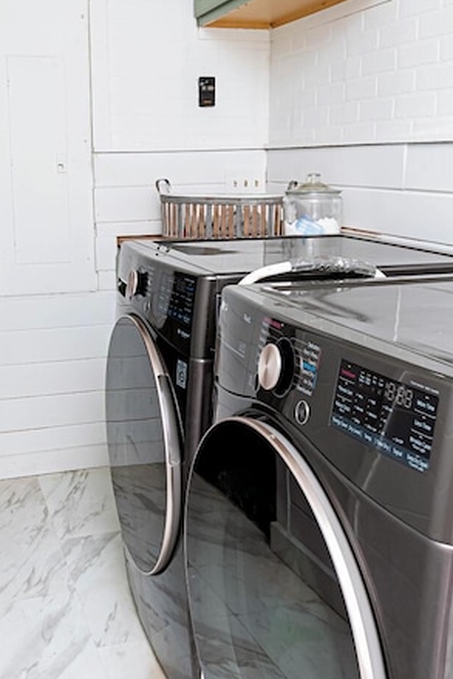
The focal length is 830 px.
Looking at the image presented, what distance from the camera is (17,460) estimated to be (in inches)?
128

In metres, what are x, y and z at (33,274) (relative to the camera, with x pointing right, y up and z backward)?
(-0.75, 0.25, -3.15)

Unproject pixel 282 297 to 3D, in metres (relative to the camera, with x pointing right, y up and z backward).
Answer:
(0.08, 0.07, -1.27)

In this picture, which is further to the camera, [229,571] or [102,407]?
[102,407]

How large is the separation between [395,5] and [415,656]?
2.01m

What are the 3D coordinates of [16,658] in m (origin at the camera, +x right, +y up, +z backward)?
(-0.54, -0.81, -2.14)

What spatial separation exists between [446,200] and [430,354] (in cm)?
140

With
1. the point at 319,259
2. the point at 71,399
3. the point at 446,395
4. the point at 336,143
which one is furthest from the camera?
the point at 71,399

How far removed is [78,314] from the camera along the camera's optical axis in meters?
3.24

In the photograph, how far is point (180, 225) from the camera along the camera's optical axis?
2948mm

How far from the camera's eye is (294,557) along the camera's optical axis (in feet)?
3.53

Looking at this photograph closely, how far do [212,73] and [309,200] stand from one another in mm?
926

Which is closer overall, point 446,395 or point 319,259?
point 446,395

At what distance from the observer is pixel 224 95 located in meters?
3.29

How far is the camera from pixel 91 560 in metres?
2.63

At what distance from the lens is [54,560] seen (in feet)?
8.64

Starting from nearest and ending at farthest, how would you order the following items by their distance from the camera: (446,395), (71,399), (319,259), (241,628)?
(446,395) < (241,628) < (319,259) < (71,399)

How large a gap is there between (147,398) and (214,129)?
182 centimetres

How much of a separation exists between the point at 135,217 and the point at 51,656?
171 centimetres

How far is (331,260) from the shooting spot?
1.68m

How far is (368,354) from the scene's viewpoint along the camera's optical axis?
0.93m

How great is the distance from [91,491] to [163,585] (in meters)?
1.32

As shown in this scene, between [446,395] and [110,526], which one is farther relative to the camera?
[110,526]
